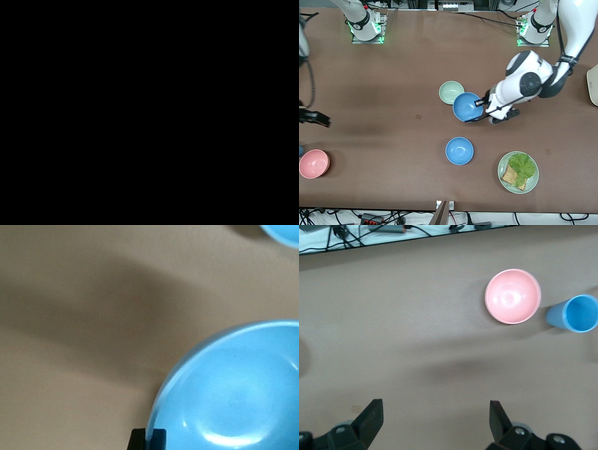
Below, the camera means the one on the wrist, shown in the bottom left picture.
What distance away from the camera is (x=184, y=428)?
0.628 ft

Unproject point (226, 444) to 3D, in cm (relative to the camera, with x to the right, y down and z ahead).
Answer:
(5.2, 7.3, 19.8)

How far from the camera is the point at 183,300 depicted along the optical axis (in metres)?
0.331

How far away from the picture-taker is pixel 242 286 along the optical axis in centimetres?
33.0

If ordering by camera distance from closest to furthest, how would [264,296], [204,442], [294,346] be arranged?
[294,346], [204,442], [264,296]

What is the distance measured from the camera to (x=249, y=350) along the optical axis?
0.178 m

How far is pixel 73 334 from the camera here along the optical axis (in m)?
0.335

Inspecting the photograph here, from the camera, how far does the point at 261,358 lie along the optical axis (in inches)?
7.10

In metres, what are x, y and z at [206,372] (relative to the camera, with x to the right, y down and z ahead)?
(0.036, 0.022, 0.183)

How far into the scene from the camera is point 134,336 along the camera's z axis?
1.125 ft

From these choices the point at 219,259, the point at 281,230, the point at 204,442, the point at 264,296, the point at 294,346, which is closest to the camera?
the point at 294,346

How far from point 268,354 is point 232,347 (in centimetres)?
2.4

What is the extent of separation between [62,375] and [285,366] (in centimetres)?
25.8

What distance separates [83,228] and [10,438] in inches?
10.91

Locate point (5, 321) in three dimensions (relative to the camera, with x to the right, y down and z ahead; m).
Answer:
(-0.153, -0.017, 0.322)

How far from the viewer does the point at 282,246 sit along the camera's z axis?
315mm

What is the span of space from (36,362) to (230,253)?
25.0 centimetres

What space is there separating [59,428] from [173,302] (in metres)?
0.220

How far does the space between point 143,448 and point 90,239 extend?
0.222 meters

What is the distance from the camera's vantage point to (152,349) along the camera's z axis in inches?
13.88

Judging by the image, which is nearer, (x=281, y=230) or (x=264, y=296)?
(x=281, y=230)

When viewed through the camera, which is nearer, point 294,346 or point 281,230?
point 294,346

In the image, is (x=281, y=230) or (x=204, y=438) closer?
(x=204, y=438)
